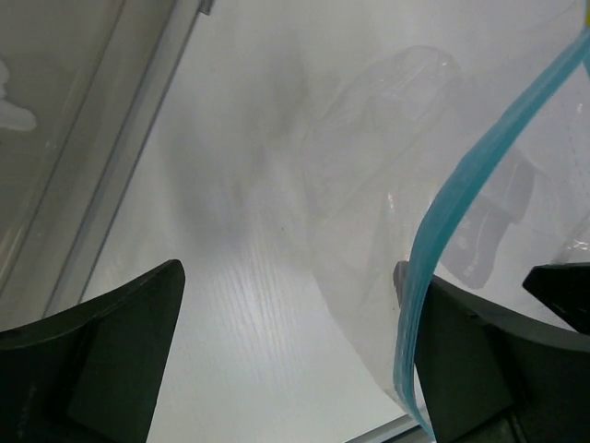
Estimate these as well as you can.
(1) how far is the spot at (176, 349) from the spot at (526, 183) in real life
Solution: 39.6 centimeters
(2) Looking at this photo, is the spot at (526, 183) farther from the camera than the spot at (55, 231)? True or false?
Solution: True
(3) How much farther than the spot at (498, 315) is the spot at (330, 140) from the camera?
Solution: 22.6 centimeters
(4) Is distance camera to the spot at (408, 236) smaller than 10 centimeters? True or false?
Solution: False
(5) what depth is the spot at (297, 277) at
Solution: 31.2 centimeters
